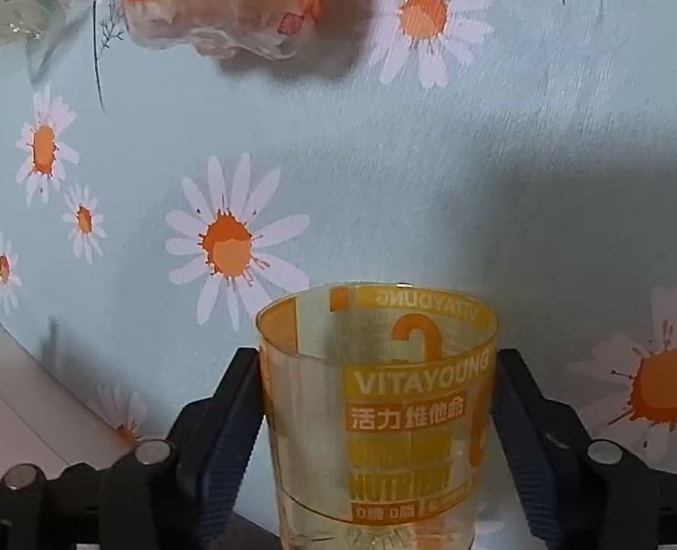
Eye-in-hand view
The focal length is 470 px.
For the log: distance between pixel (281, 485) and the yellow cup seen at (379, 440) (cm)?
Around 3.5 cm, point to point.

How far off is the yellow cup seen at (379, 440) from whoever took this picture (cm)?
The yellow cup seen at (379, 440) sits about 9.3 cm away.

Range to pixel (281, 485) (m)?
I'd estimate 0.111 m.

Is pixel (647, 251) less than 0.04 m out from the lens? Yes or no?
No

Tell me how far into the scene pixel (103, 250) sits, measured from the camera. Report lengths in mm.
Close to 198 mm.

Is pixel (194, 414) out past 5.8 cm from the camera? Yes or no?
Yes

